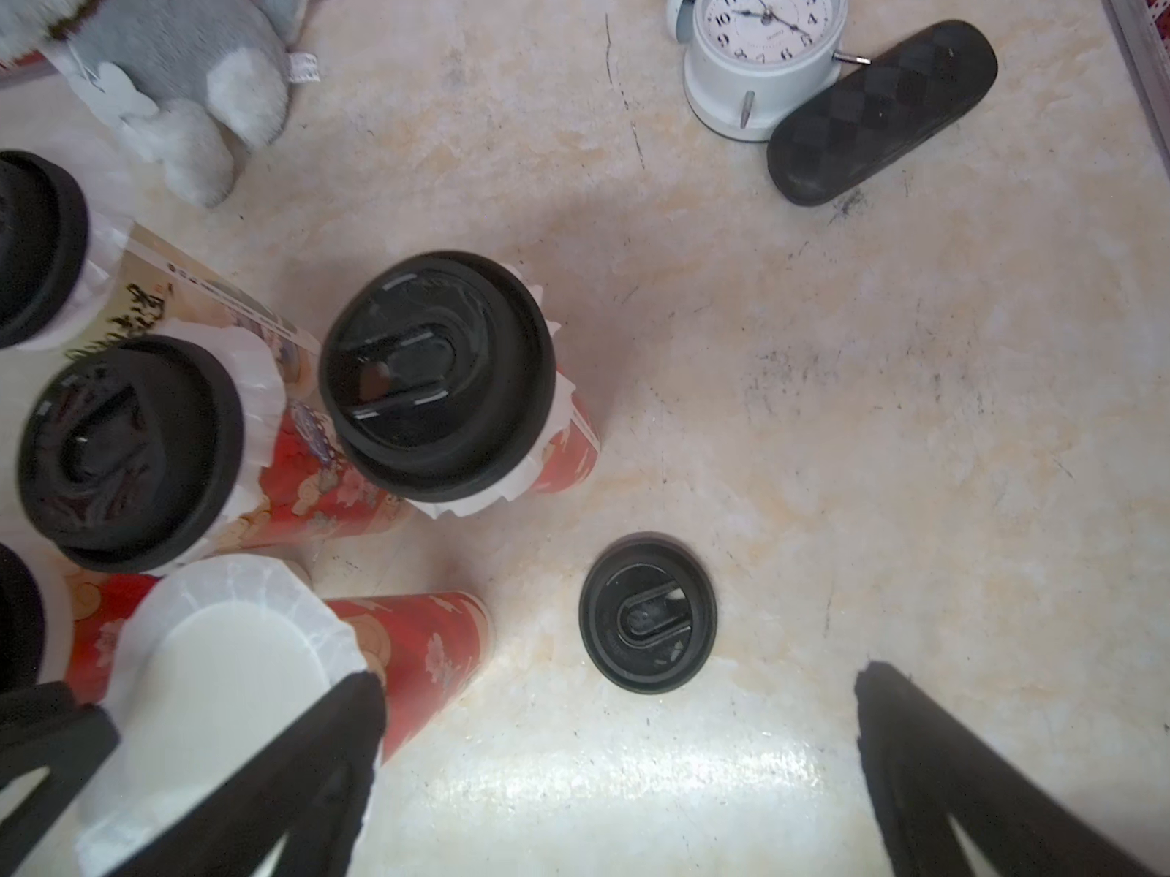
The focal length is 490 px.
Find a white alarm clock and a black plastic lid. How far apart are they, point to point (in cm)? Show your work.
White alarm clock: pixel (758, 59), depth: about 33.8 cm
Black plastic lid: pixel (646, 598), depth: about 31.1 cm
Difference across the image: about 34.7 cm
Depth difference = 33.8 - 31.1 = 2.7 cm
Total distance = sqrt(difference across the image^2 + depth difference^2) = sqrt(34.7^2 + 2.7^2) = 34.8 cm
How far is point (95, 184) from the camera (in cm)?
23.7
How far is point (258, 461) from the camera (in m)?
0.204
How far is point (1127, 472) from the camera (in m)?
0.300
